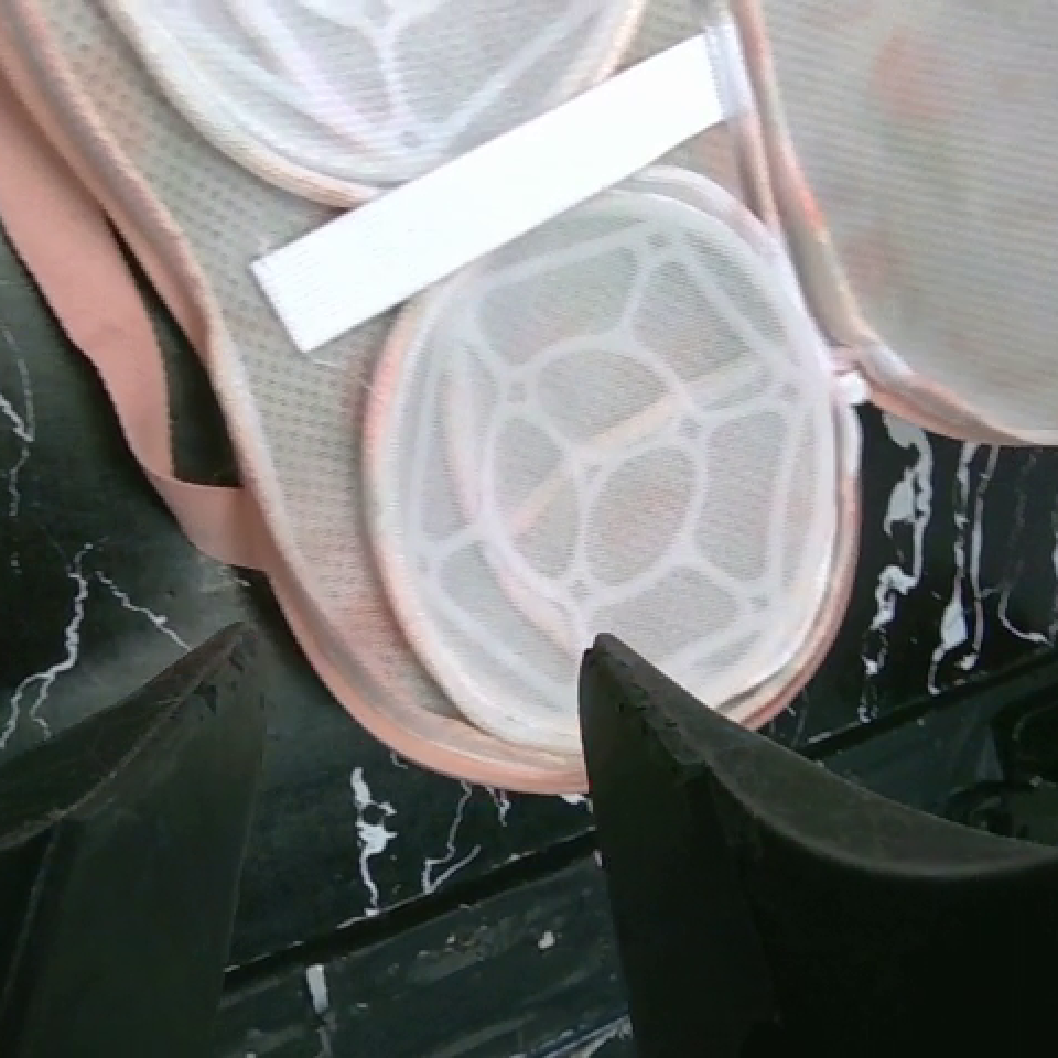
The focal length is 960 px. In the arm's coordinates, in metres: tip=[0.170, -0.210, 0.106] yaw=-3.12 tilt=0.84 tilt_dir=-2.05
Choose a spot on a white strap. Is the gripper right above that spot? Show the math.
White strap: pixel (391, 247)
Where the gripper would land: (279, 575)
Offset right in the image ≈ 0.030 m
Offset up in the image ≈ 0.070 m
Image right, in the arm's axes = (cos(yaw), sin(yaw)) = (cos(-3.12), sin(-3.12)) = (-1.000, -0.022)
Image up, in the arm's axes = (-sin(yaw), cos(yaw)) = (0.022, -1.000)
Move = offset right × image right + offset up × image up = 0.030 × (-1.000, -0.022) + 0.070 × (0.022, -1.000) = (-0.028, -0.071) m
New position = tip + move = (0.170, -0.210) + (-0.028, -0.071) = (0.142, -0.281) m
Distance to move = √((-0.028)² + (-0.071)²) = 0.076 m
Lined up (within 0.02 m)? 0.076 ≥ 0.02, so no
